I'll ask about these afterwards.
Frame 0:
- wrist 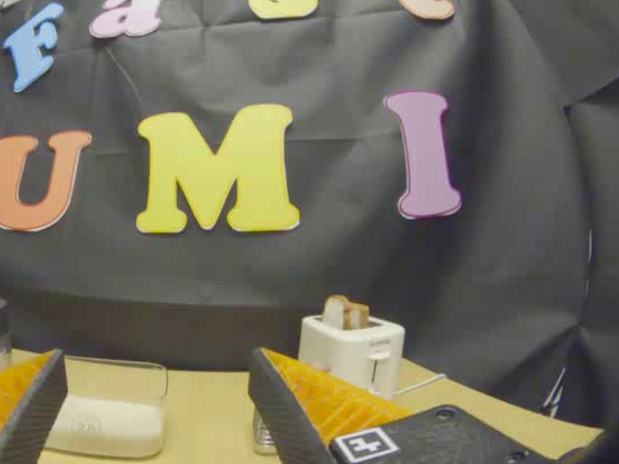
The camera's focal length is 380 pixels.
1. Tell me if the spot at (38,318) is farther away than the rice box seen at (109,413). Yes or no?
Yes.
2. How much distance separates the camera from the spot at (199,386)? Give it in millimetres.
650 millimeters.
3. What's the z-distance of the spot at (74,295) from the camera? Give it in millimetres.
692 millimeters.
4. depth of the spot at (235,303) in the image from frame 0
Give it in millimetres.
725 millimeters.
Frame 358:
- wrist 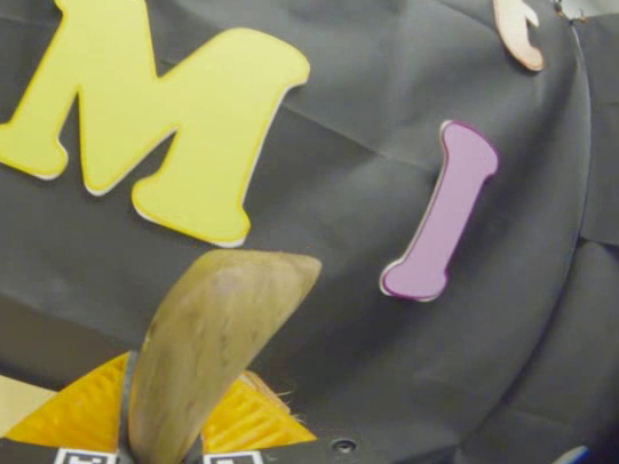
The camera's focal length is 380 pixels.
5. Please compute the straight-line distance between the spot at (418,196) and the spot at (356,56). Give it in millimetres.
226 millimeters.
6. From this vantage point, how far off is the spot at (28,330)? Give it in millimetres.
354 millimeters.
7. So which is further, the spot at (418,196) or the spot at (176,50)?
The spot at (418,196).
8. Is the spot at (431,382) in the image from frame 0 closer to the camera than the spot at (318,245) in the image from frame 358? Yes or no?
No.
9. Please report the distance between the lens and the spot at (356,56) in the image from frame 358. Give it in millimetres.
476 millimeters.
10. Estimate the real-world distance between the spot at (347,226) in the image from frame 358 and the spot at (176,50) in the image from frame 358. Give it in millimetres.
315 millimeters.
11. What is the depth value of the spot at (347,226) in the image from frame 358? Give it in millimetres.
471 millimeters.
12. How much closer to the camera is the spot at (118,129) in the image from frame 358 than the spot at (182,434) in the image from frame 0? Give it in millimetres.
81 millimeters.
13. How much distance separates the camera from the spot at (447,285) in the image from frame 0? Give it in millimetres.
788 millimeters.
